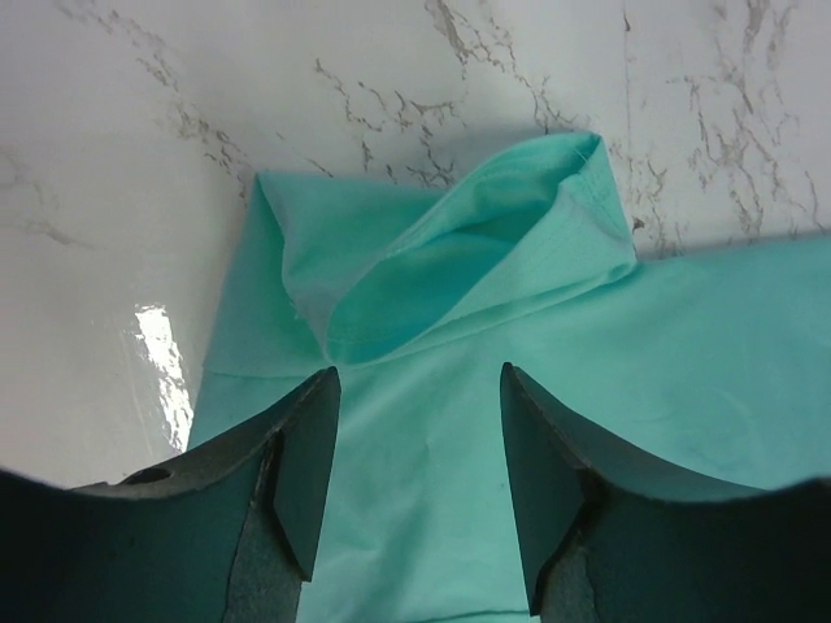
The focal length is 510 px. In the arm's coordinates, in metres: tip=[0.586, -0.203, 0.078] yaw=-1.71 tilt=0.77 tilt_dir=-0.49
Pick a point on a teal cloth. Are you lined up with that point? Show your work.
Teal cloth: at (413, 288)
Where the gripper would land if it went straight down: (387, 350)
Offset right in the picture ≈ 0.012 m
Offset up in the picture ≈ 0.020 m
Picture right, in the arm's axes = (cos(yaw), sin(yaw)) = (cos(-1.71), sin(-1.71)) = (-0.139, -0.990)
Picture up, in the arm's axes = (-sin(yaw), cos(yaw)) = (0.990, -0.139)
Move = offset right · picture right + offset up · picture up = 0.012 · (-0.139, -0.990) + 0.020 · (0.990, -0.139) = (0.018, -0.015) m
New position = tip + move = (0.586, -0.203) + (0.018, -0.015) = (0.604, -0.218) m
Length of the move = √(0.018² + (-0.015)²) = 0.023 m
Lined up (within 0.02 m)? 0.023 ≥ 0.02, so no
